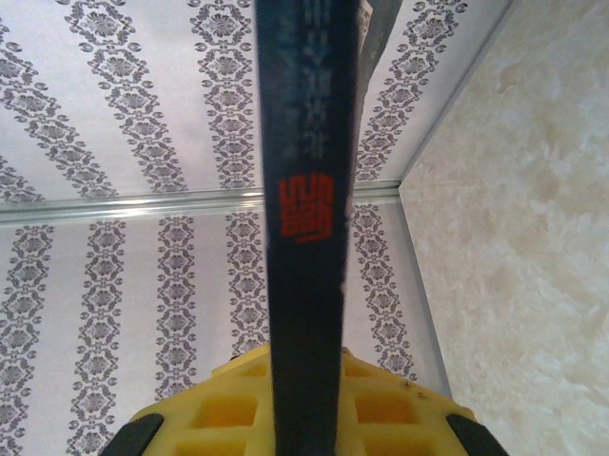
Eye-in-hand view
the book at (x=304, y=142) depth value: 4.3 cm
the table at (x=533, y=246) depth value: 43.2 cm
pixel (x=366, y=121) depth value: 63.6 cm
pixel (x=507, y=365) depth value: 49.3 cm
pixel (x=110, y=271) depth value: 72.3 cm
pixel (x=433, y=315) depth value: 69.2 cm
